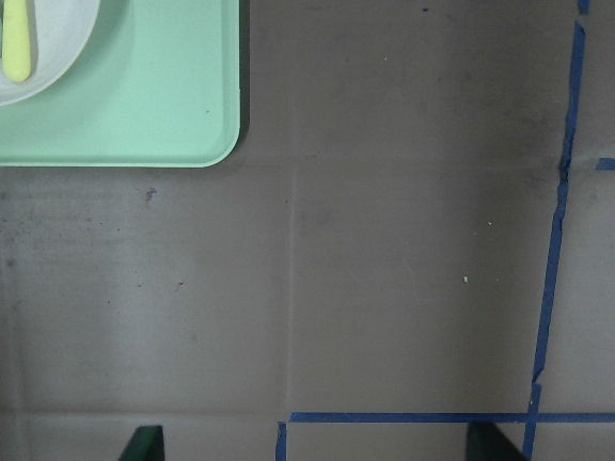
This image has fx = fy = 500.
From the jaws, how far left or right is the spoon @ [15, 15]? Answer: 8.4 in left.
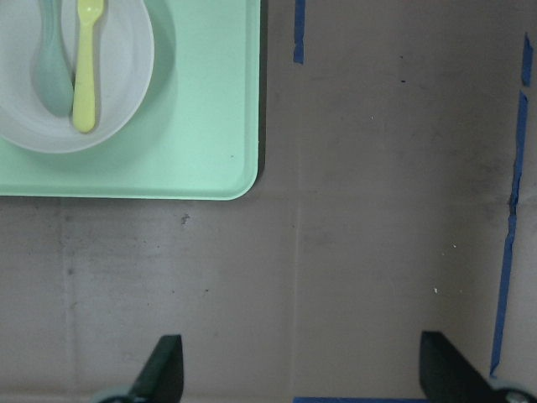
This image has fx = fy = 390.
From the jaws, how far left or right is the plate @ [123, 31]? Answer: 6.3 in left.
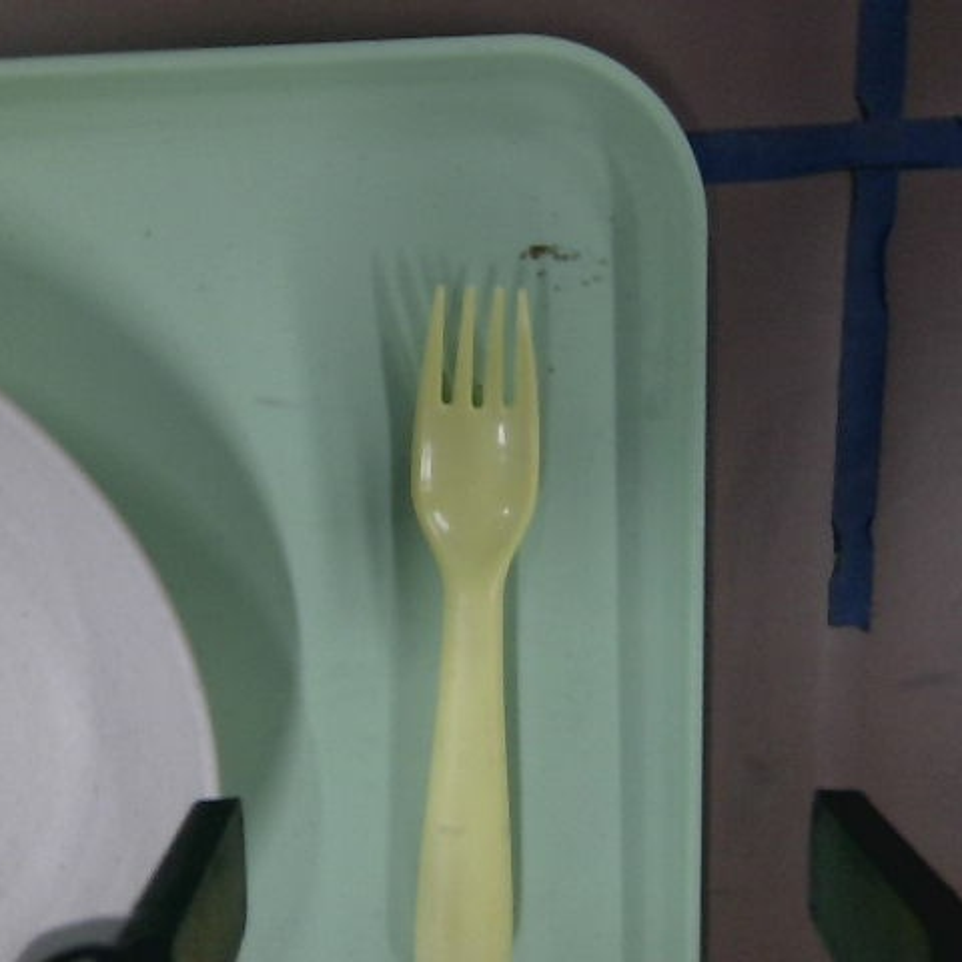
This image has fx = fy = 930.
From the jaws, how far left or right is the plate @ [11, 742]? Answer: 4.6 in left.
